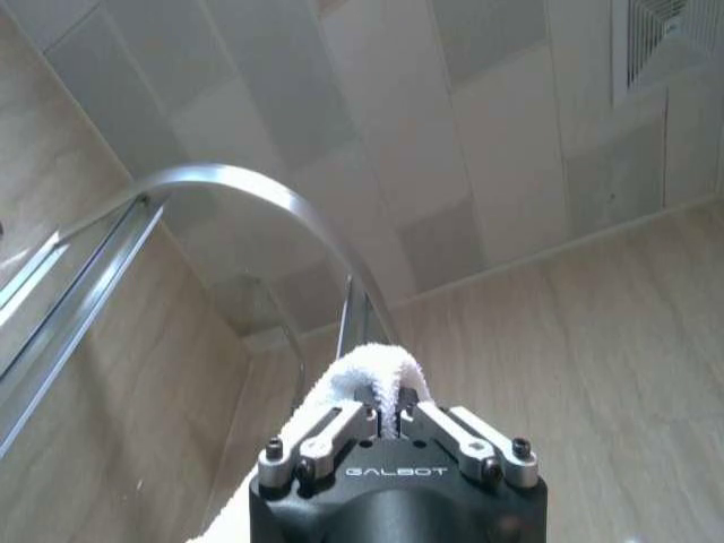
Along the viewing direction, how far away is the surface at (246,425)? (Unit: centimetres) No need to be exact. Just the number.
161

Along the viewing direction, how far away is the surface at (207,143)? (Unit: centimetres) No need to be exact. Just the number.
133

Along the viewing direction, how far away is the surface at (171,272)? (Unit: centimetres) No need to be exact. Just the number.
152

Along the viewing direction, how far away is the surface at (163,222)? (Unit: centimetres) No need to be exact. Just the number.
149

Along the viewing direction, how far away is the surface at (281,295)? (Unit: centimetres) No need to be exact. Just the number.
164

Along the viewing direction, how far away is the surface at (128,516)? (Unit: centimetres) No need to be exact. Just the number.
118

Need depth of the surface at (612,28) from the camera. (Unit: centimetres) No need to be exact. Just the number.
105

dist the surface at (246,425) to the surface at (128,516)? (Unit: centimetres) No need to be exact. Just the number.
50

